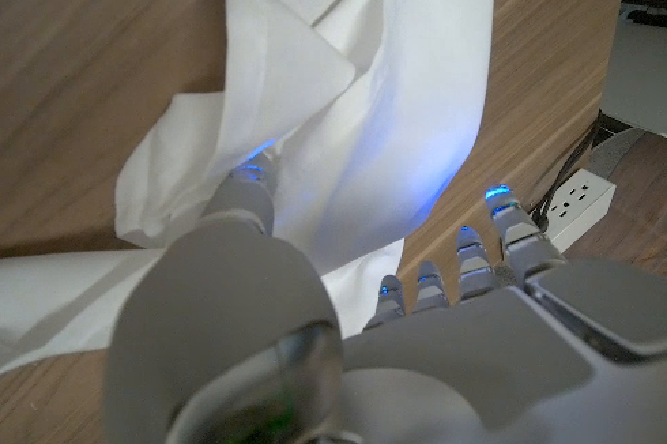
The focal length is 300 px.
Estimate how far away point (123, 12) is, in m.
0.124
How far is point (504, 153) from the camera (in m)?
0.305
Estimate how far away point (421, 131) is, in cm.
16.5
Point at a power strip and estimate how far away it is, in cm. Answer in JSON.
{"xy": [575, 198], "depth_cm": 38.6}
